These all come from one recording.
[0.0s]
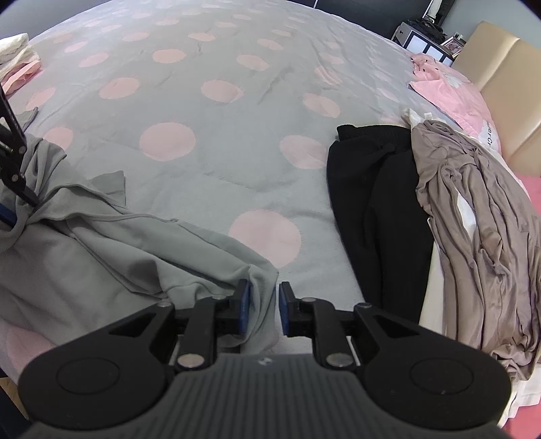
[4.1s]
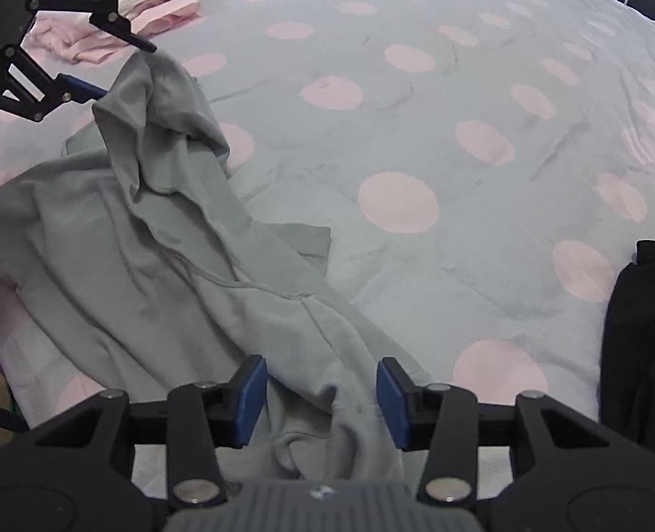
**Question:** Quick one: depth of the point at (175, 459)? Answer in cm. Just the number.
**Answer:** 6.4

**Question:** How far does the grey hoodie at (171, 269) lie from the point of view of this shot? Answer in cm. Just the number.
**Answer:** 31.0

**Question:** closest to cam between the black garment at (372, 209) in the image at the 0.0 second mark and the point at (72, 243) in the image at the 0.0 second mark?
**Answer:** point at (72, 243) in the image at the 0.0 second mark

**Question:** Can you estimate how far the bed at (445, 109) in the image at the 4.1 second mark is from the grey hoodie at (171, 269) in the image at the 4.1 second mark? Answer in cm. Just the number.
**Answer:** 35.9

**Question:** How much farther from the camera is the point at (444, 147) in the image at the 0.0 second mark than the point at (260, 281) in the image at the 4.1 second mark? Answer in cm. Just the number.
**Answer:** 6.2

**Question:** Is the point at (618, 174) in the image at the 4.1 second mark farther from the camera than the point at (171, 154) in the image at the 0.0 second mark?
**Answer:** yes

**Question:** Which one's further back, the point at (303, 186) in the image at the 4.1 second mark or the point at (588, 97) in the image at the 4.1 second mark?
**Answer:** point at (588, 97) in the image at the 4.1 second mark

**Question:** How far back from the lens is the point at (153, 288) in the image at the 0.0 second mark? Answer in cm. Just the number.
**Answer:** 16.6

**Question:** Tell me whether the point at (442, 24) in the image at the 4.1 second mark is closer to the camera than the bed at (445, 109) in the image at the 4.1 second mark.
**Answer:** no

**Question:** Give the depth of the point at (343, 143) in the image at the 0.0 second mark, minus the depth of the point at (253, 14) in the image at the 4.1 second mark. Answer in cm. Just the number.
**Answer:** -27.0

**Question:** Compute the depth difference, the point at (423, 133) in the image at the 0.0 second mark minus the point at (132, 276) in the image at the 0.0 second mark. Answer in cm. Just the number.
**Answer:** 21.5

